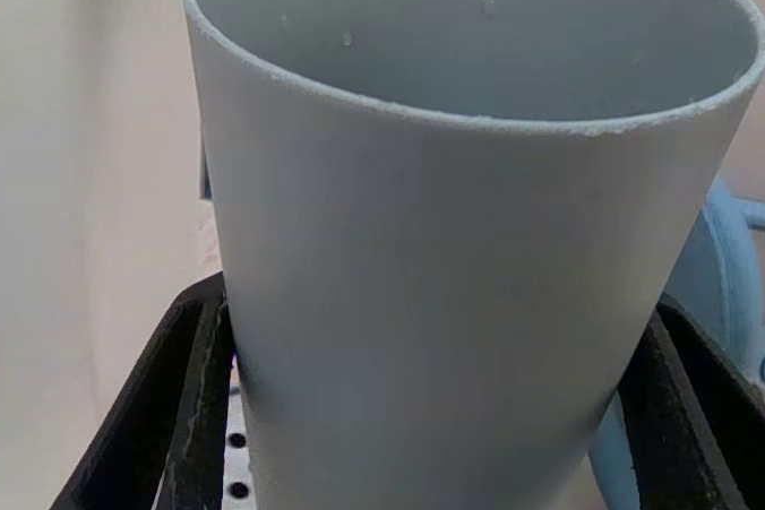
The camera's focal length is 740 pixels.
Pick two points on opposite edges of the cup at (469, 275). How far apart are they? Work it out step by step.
Actual span ≈ 6.6 cm
Endpoints: (207, 154), (632, 351)
Apparent span = √((632 − 207)² + (351 − 154)²) = 468 px
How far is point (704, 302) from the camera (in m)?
0.673
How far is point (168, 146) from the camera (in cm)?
23.7
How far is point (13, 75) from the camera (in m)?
0.171
